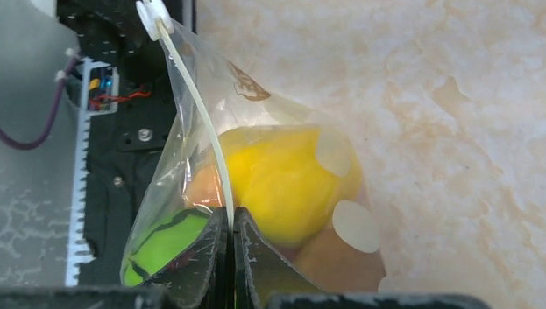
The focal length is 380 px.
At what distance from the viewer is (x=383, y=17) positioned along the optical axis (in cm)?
39.9

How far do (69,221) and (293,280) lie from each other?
0.351m

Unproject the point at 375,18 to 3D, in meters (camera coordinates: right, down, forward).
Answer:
(0.104, -0.139, 0.400)

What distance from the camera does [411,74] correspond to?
1.236 feet

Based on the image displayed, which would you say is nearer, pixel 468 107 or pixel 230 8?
pixel 468 107

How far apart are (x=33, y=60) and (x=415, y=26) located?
0.430m

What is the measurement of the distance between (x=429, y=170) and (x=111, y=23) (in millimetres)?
293

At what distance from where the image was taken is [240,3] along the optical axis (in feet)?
1.394

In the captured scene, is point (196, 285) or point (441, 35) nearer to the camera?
point (196, 285)

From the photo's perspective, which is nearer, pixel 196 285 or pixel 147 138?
pixel 196 285

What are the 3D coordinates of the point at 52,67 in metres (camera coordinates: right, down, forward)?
(-0.259, -0.102, 0.425)

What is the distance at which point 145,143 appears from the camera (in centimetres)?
37.2

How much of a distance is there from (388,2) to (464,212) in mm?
223

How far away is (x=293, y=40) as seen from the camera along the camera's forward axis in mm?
403

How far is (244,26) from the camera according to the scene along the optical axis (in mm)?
416

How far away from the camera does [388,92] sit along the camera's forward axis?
14.72 inches

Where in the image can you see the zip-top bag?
[248, 85]

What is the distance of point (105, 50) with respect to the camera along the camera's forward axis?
0.997 ft
